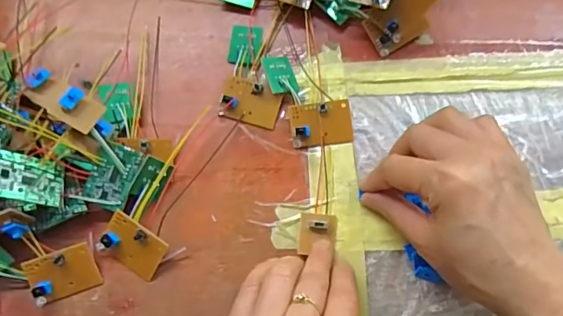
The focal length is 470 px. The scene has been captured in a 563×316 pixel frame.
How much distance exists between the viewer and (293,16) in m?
0.377

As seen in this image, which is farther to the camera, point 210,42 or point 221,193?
point 210,42

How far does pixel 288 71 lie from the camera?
357 mm

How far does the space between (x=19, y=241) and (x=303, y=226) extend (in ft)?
0.626

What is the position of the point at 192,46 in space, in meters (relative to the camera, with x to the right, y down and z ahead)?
(-0.070, -0.088, 0.375)

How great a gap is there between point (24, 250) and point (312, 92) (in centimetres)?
22.8

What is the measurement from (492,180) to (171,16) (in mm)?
273

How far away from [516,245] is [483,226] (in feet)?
0.064

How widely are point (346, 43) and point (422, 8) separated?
6.1cm

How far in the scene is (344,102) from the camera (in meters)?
0.344

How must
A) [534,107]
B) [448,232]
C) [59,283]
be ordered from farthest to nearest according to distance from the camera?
[534,107] → [59,283] → [448,232]

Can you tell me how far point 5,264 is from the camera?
12.48 inches

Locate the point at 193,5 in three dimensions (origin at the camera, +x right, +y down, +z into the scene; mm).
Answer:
(-72, -124, 386)

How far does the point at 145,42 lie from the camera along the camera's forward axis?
14.70 inches

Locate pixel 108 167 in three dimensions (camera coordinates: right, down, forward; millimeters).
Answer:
(-119, 6, 327)

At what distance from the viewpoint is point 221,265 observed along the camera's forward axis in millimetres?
320

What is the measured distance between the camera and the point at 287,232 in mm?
326

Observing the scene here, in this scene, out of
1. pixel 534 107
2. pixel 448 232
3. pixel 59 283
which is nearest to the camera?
pixel 448 232

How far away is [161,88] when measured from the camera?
362mm

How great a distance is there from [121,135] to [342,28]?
18.6cm

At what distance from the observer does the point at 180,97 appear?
36.0 centimetres

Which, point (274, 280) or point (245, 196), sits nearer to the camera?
point (274, 280)

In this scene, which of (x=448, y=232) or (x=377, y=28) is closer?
(x=448, y=232)
